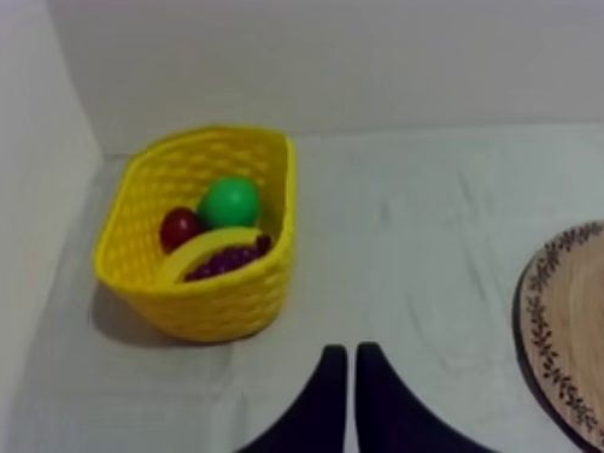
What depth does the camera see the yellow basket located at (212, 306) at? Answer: The depth of the yellow basket located at (212, 306) is 0.363 m.
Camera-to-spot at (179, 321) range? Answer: In camera coordinates, the spot at (179, 321) has a depth of 0.377 m.
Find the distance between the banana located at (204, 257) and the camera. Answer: The camera is separated from the banana located at (204, 257) by 0.451 m.
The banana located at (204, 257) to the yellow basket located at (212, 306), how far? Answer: Going straight from the banana located at (204, 257) to the yellow basket located at (212, 306) covers 0.098 m.
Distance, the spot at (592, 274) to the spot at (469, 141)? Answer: The spot at (592, 274) and the spot at (469, 141) are 0.258 m apart.
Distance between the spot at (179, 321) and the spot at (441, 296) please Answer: Straight-line distance, the spot at (179, 321) to the spot at (441, 296): 0.246 m.
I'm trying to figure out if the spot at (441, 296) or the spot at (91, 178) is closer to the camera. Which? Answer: Comparing the spot at (441, 296) and the spot at (91, 178), the smaller distance from the camera belongs to the spot at (441, 296).
